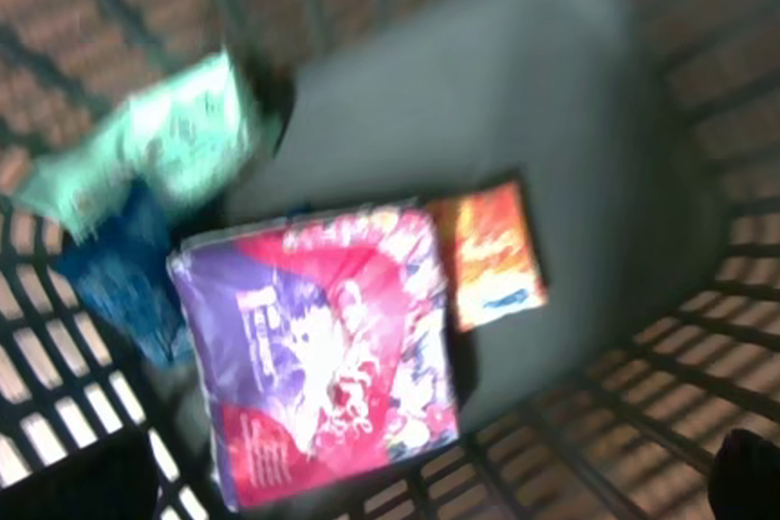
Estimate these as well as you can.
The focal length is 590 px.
What's the sideways correction so the jaws line up with the blue packet @ (111, 268)? left by 143 millimetres
Does reaching the green packet @ (186, 132) mean moving the hand left or right? left
What advance is still needed to bring the fingertips level with the blue packet @ (111, 268)? 161 millimetres
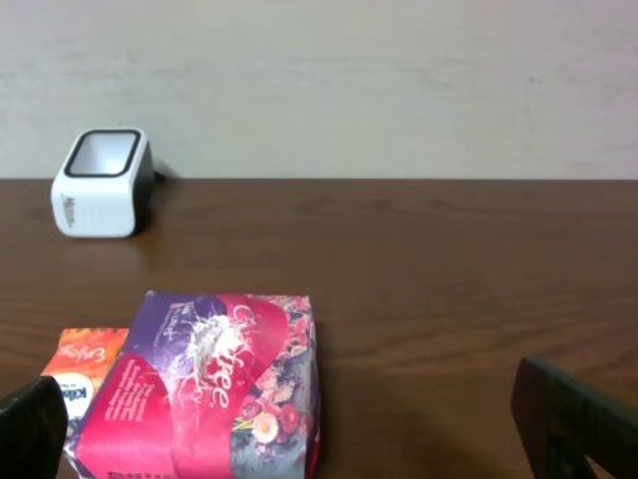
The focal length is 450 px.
What's the sideways correction so the jaws line up with the red-and-purple snack packet @ (201, 423)? left by 38 millimetres
What advance is still needed to bring the fingertips level with the red-and-purple snack packet @ (201, 423)? 90 millimetres
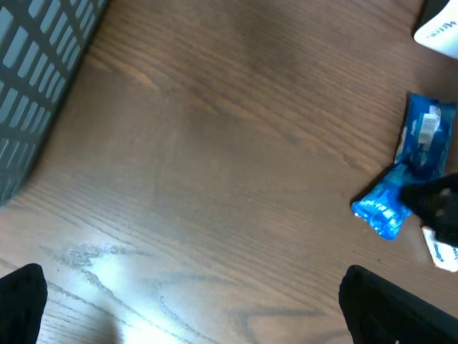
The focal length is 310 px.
What's the sideways correction so the jaws line up with the blue packet @ (421, 158)? right by 280 millimetres
What advance is still needed to bring the fingertips level with the blue packet @ (421, 158)? 272 millimetres
